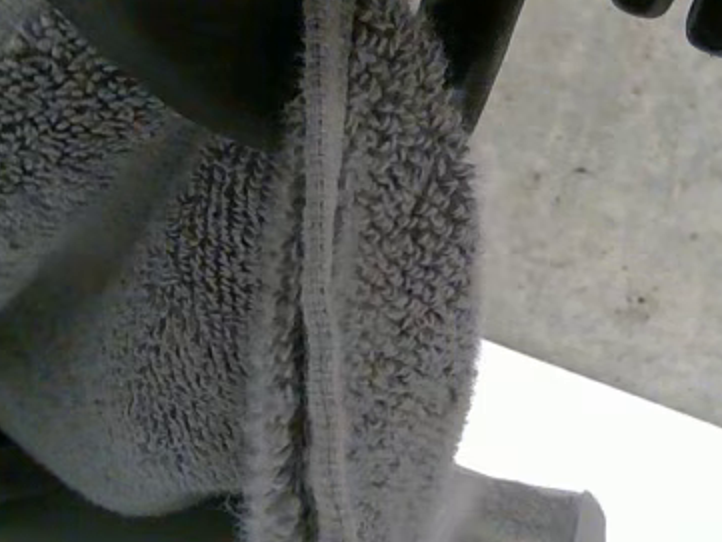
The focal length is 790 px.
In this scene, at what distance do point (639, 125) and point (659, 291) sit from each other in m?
0.136

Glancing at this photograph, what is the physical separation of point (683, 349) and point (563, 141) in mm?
197

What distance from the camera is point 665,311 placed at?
62.9cm

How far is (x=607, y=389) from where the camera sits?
0.650 m

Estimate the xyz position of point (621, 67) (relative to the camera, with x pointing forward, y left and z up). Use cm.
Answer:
(61.8, -21.2, 16.6)

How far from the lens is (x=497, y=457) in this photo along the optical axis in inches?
19.38

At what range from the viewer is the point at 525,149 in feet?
2.192

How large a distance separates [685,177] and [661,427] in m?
0.196

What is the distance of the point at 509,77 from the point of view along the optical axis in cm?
66.8

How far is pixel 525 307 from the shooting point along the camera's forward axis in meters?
0.689

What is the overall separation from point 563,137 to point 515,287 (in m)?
0.138

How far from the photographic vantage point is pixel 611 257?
2.118 feet

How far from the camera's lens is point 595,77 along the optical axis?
0.630 meters

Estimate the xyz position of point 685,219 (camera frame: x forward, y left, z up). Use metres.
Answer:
(0.611, -0.259, 0.041)

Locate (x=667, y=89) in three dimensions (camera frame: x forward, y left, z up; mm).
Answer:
(603, -243, 145)

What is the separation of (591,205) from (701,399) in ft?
0.590

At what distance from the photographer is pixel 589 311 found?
0.661 metres

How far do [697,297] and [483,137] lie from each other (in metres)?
0.224
